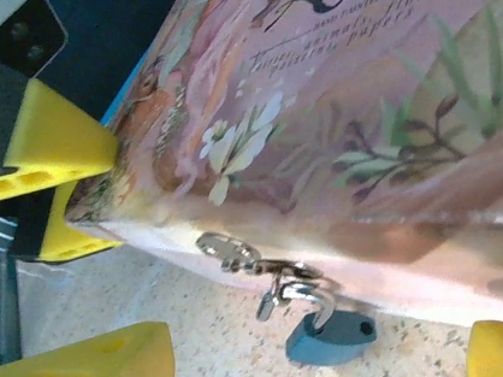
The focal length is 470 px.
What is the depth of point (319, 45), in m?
0.12
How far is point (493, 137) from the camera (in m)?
0.07
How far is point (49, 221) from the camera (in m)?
0.25
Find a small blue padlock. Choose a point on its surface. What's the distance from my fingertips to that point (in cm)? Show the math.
Where the fingertips would meet: pixel (319, 345), depth ≈ 9.3 cm
Small blue padlock: pixel (331, 337), depth ≈ 15.1 cm
Forward = object depth − fingertip depth = 15.1 − 9.3 = 5.8 cm
Right of the fingertips ≈ 0.5 cm
Down from the fingertips ≈ 1.9 cm
Straight-line distance = √(forward² + right² + down²) = √(5.8² + 0.5² + 1.9²) = 6.1 cm
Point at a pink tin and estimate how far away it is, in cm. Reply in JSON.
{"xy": [407, 57], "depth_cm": 9.2}
